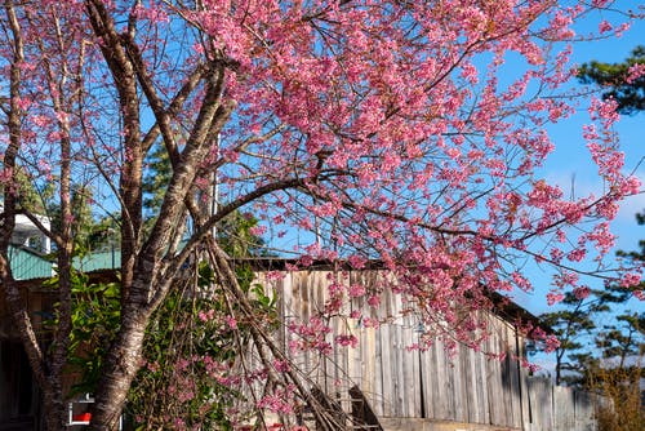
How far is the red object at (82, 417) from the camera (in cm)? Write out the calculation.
Endpoints: (72, 417), (91, 418)
Real size ≈ 22.5 cm
Size in pixels = √((91 − 72)² + (418 − 417)²) = 19 px
Focal length ≈ 840 px
Distance from the camera = focal length × real size ÷ size in pixels = 840 × 22.5 ÷ 19 = 994.7 cm
